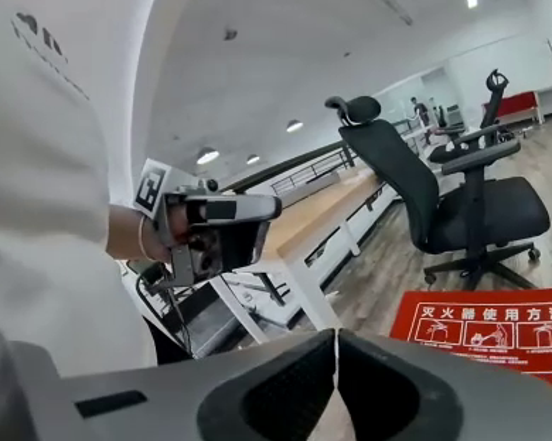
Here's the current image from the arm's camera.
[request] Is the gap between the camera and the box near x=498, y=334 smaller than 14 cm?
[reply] no
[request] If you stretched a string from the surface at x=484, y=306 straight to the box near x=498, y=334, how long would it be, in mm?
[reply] 63 mm
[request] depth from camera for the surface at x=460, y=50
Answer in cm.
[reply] 296.2 cm
